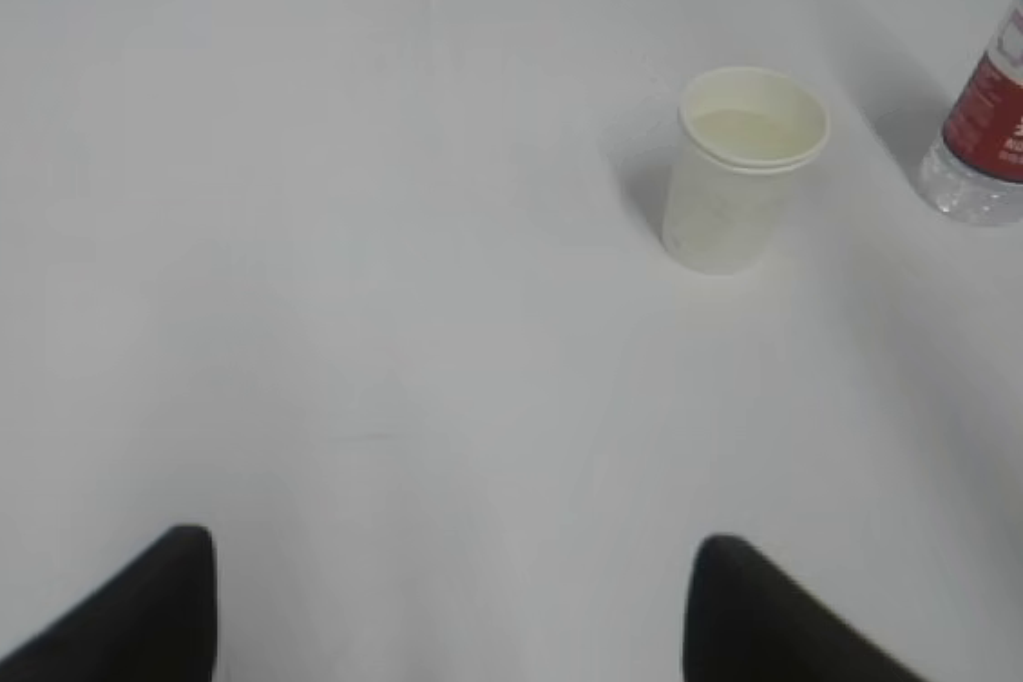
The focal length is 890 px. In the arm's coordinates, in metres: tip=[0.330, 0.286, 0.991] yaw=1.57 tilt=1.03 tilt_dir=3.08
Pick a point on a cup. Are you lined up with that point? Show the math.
Cup: at (741, 169)
Where the gripper would land if lowered straight down: below the image
Offset right in the image ≈ 0.136 m
Offset up in the image ≈ 0.251 m
Image right, in the arm's axes = (cos(yaw), sin(yaw)) = (cos(1.57), sin(1.57)) = (0.001, 1.000)
Image up, in the arm's axes = (-sin(yaw), cos(yaw)) = (-1.000, 0.001)
Move = offset right · image right + offset up · image up = 0.136 · (0.001, 1.000) + 0.251 · (-1.000, 0.001) = (-0.251, 0.136) m
New position = tip + move = (0.330, 0.286) + (-0.251, 0.136) = (0.079, 0.422) m
Distance to move = √((-0.251)² + 0.136²) = 0.285 m
Lined up (within 0.02 m)? 0.285 ≥ 0.02, so no
